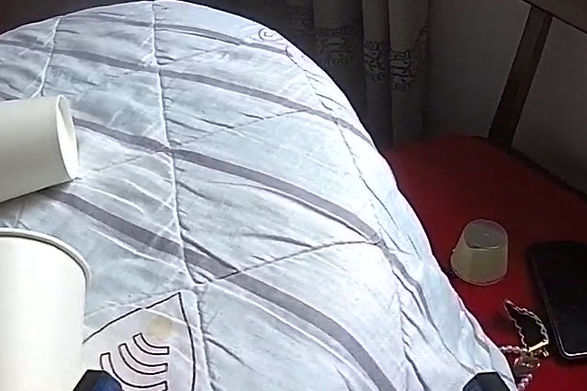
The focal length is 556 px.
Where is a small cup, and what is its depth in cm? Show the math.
Location: (479, 249)
Edges: (478, 219), (478, 285)
Apparent span = 285 − 219 = 66 px
Physical span ≈ 7.2 cm
Distance = focal length × physical span / apparent span = 556 × 7.2 / 66 = 60.7 cm
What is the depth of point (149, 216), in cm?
28.6
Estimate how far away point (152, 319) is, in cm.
24.1
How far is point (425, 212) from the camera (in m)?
0.651
